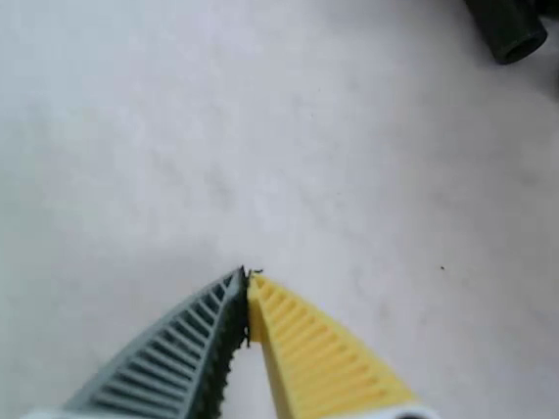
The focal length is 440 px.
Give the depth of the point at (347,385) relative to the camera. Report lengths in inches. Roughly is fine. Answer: approximately 4 in
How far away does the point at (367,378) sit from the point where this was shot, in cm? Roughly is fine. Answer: approximately 9 cm
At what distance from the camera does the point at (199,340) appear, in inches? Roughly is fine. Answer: approximately 4 in
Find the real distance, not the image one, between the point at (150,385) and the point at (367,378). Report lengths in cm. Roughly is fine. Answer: approximately 4 cm
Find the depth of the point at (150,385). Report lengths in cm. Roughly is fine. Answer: approximately 9 cm
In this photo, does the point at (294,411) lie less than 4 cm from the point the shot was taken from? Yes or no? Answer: no
